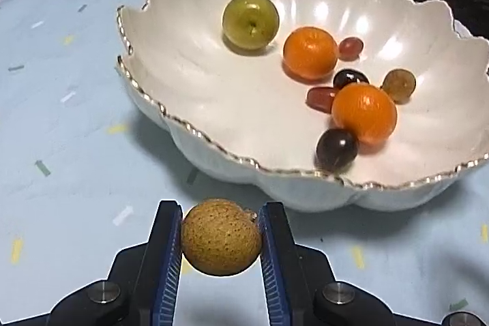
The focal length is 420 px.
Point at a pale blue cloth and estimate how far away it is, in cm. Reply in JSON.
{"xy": [45, 172], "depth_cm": 25.1}
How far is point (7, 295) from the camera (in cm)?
18.5
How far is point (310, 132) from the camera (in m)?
0.290
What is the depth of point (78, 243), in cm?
21.7
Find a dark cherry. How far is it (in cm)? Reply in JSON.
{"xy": [336, 147], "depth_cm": 25.4}
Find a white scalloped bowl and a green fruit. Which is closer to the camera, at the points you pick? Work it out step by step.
White scalloped bowl: at (234, 113), depth ≈ 30.0 cm
Green fruit: at (249, 20), depth ≈ 33.6 cm
Depths: 30.0 < 33.6
Answer: white scalloped bowl
